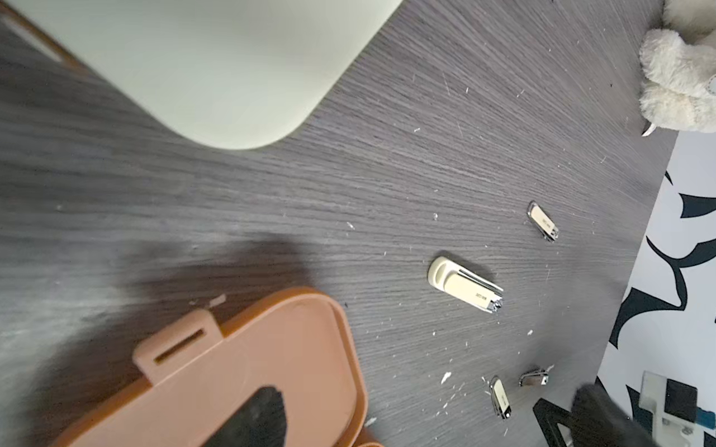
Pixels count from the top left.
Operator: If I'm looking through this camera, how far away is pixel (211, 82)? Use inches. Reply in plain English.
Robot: It's about 4.0 inches away.
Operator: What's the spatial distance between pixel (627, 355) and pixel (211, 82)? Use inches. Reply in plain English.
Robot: That's roughly 32.0 inches.
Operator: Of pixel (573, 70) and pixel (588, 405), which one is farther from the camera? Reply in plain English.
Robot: That would be pixel (573, 70).
